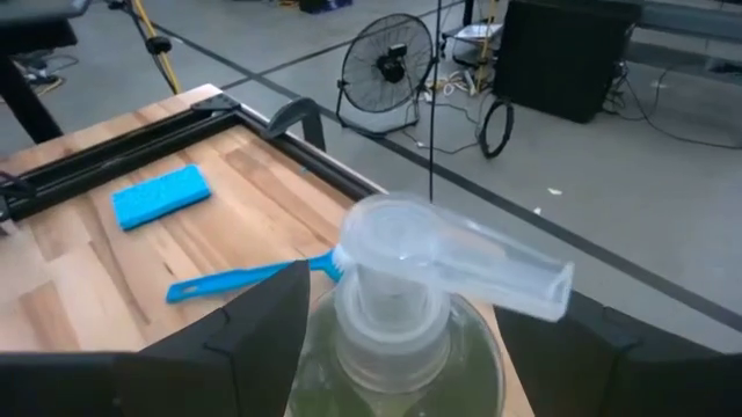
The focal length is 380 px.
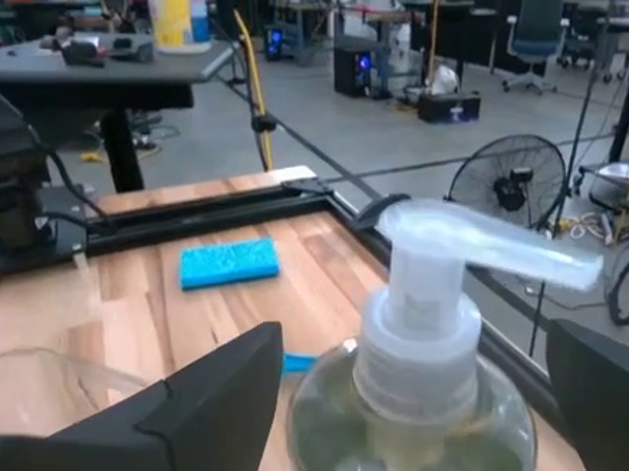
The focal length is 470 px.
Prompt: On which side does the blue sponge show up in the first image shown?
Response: left

